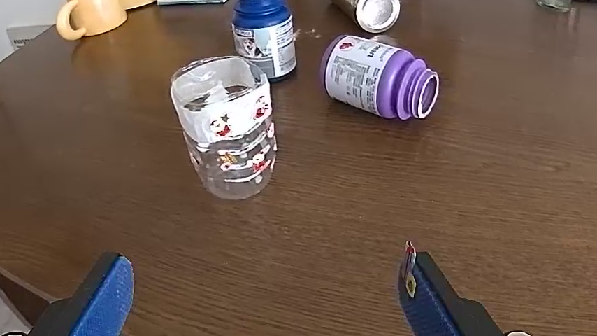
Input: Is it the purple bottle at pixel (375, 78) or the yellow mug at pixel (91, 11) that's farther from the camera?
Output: The yellow mug, it's more distant.
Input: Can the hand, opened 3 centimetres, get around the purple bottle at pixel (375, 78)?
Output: no
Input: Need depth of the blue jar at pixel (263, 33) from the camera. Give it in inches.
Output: 16.6 inches, roughly.
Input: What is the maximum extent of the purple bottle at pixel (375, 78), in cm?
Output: 10.7 centimetres, roughly.
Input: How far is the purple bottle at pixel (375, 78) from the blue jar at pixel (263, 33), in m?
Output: Around 0.131 metres.
